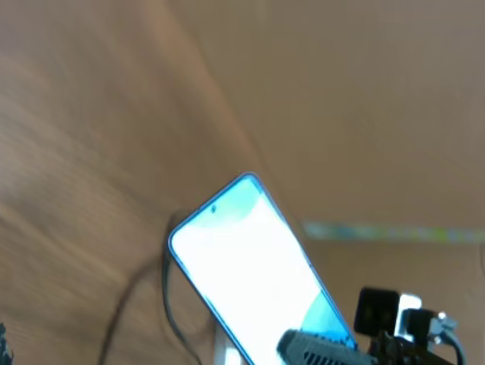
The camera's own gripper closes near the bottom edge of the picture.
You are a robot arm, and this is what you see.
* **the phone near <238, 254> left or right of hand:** Right
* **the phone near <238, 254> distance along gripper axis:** 14.4 centimeters
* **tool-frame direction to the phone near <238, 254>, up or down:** Down
